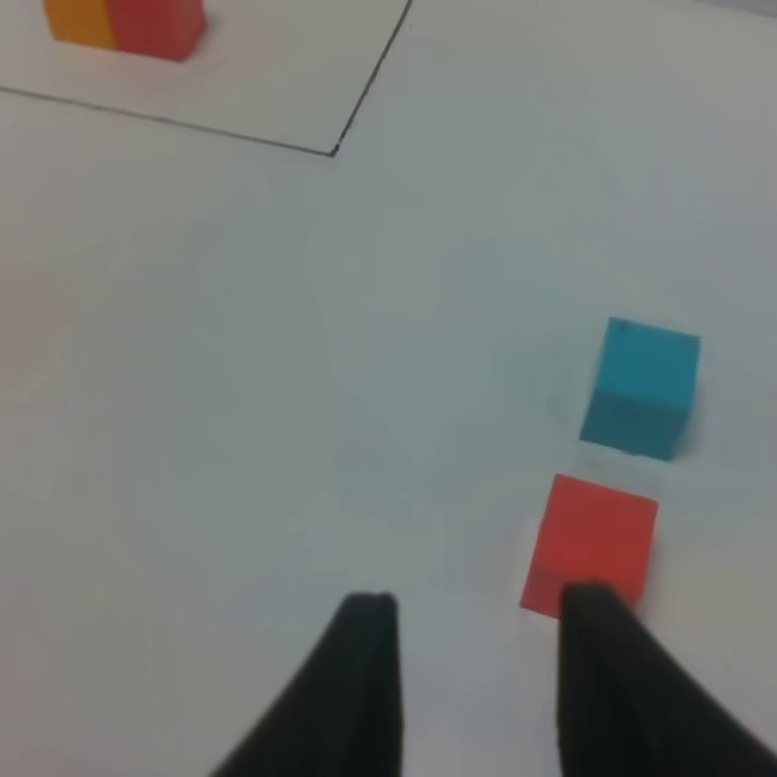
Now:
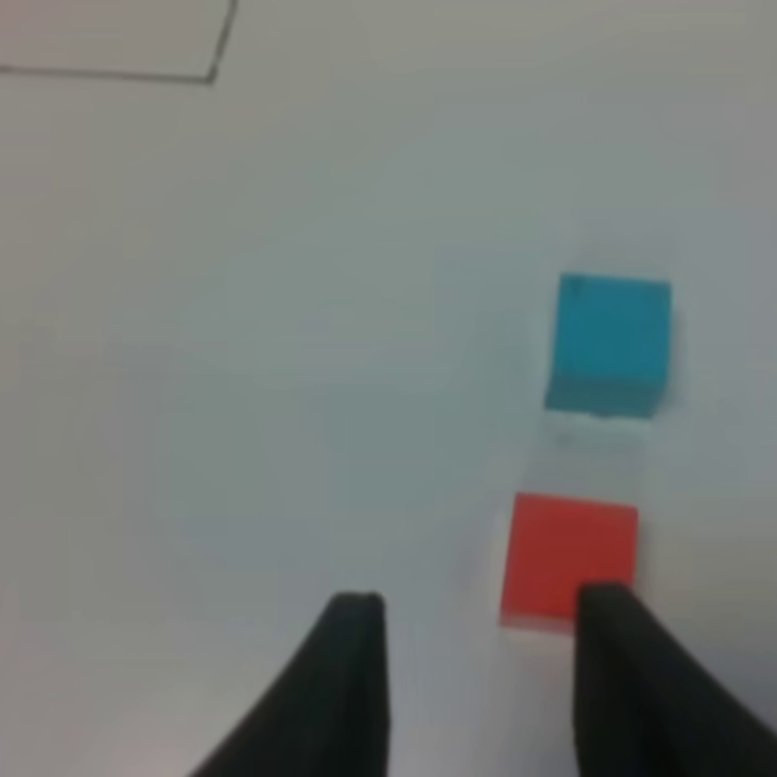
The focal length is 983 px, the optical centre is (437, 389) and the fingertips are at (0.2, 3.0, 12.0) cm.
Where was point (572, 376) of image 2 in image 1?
[610, 398]
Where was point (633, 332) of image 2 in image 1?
[666, 370]
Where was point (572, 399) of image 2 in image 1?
[605, 431]
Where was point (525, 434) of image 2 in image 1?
[560, 457]
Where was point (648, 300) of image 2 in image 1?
[681, 347]
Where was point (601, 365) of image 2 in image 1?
[636, 390]
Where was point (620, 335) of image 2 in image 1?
[655, 370]
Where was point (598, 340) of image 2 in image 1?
[635, 371]
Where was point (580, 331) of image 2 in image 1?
[621, 362]
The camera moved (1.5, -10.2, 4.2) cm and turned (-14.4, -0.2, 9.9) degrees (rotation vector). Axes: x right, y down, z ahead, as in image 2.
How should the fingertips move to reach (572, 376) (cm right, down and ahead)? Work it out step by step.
Match in image 1: (610, 398)
Lens distortion: small
Without the rotation = (610, 398) rotated by (14.4, 0.2, -9.9) degrees = (597, 116)
Shift in y = 116 − 376 = -260 px
Pixels from centre = 116 − 389 = -273 px
Depth = (focal length × move down − pixels from centre × move ahead) / shift = (983 × (-10.2) − (-273) × 4.2) / (-260) = (-10026.6 − (-1146.6)) / (-260) = -8880 / (-260) = 34.2 cm
Right of the camera = (x − centre x) × depth / focal length = (572 − 437) × 34.2 / 983 = 4.7 cm
Down from the camera = (y − centre y) × depth / focal length = (376 − 389) × 34.2 / 983 = -0.5 cm
From the fingertips = (right, down, depth) − fingertips = (4.7, -0.5, 34.2) − (0.2, 3.0, 12.0) = (4.5, -3.5, 22.2) cm
Is that point where the fingertips would close? no
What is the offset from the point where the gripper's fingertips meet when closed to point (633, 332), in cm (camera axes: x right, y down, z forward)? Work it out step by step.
Match in image 1: (666, 370)
Lens distortion: small
Without the rotation = (666, 370) rotated by (14.4, 0.2, -9.9) degrees = (651, 75)
Shift in y = 75 − 332 = -257 px
Pixels from centre = 75 − 389 = -314 px
Depth = (focal length × move down − pixels from centre × move ahead) / shift = (983 × (-10.2) − (-314) × 4.2) / (-257) = (-10026.6 − (-1318.8)) / (-257) = -8707.8 / (-257) = 33.9 cm
Right of the camera = (x − centre x) × depth / focal length = (633 − 437) × 33.9 / 983 = 6.8 cm
Down from the camera = (y − centre y) × depth / focal length = (332 − 389) × 33.9 / 983 = -2.0 cm
From the fingertips = (right, down, depth) − fingertips = (6.8, -2.0, 33.9) − (0.2, 3.0, 12.0) = (6.6, -5.0, 21.9) cm
Is that point where the fingertips would close? no
